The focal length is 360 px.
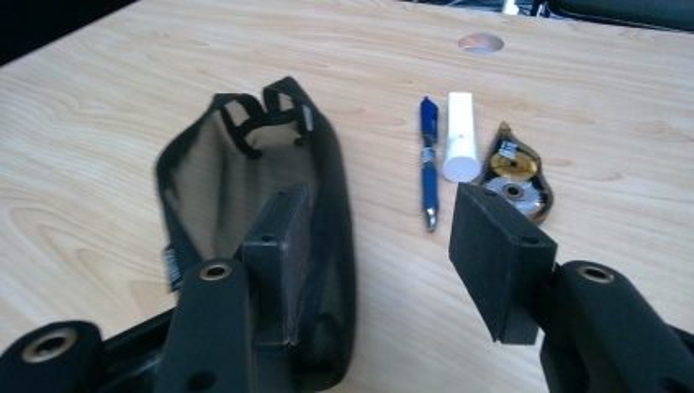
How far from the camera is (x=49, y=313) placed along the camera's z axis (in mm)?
222

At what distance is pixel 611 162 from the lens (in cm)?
26.4

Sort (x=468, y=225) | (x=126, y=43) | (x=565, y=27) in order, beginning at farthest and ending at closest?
(x=126, y=43) > (x=565, y=27) > (x=468, y=225)

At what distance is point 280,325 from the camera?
7.6 centimetres

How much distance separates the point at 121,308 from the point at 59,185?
0.506 feet

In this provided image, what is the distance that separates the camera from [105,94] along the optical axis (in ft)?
1.301

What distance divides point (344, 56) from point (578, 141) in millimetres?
251

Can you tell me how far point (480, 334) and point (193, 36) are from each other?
49.1 centimetres

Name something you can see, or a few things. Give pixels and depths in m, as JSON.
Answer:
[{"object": "white tube", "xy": [462, 136], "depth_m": 0.261}, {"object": "blue pen", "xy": [428, 161], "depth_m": 0.266}, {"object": "pouch", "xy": [252, 197], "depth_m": 0.265}, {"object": "correction tape dispenser", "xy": [516, 174], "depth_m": 0.245}]

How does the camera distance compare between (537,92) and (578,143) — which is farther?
(537,92)

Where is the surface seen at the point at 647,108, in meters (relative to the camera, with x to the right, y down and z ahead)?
(0.256, -0.074, 0.300)

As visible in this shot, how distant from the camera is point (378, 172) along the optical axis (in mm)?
278

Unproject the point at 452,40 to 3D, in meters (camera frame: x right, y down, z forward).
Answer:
(0.122, -0.179, 0.407)

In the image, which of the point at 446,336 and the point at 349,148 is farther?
the point at 349,148

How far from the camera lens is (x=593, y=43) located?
14.82 inches

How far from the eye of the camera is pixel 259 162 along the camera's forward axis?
290mm

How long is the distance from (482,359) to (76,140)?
39.5cm

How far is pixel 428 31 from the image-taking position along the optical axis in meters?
0.426
